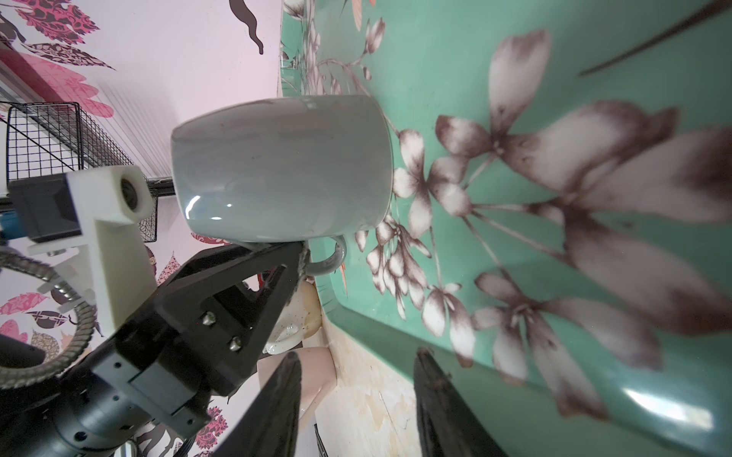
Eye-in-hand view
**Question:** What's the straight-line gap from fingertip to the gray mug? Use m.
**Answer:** 0.088 metres

